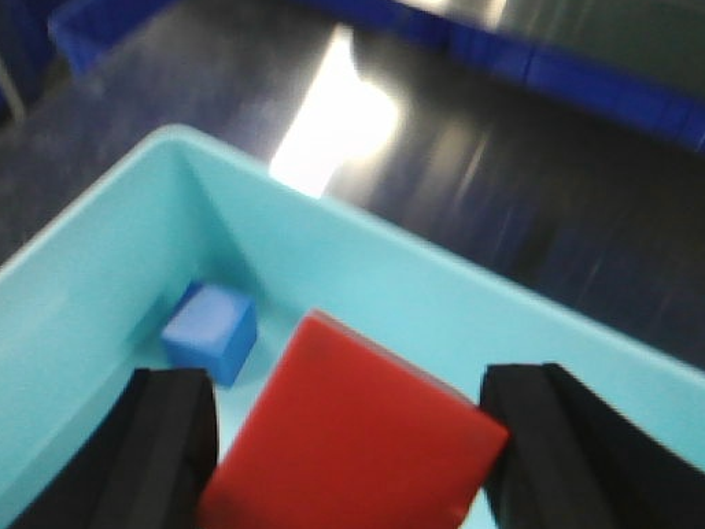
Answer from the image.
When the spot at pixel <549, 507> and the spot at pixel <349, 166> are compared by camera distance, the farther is the spot at pixel <349, 166>.
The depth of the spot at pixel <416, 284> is 29.4 cm.
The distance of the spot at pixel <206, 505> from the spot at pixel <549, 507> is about 4.9 cm.
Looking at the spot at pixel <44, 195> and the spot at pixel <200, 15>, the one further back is the spot at pixel <200, 15>.
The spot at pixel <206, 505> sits 10.2 cm from the camera.
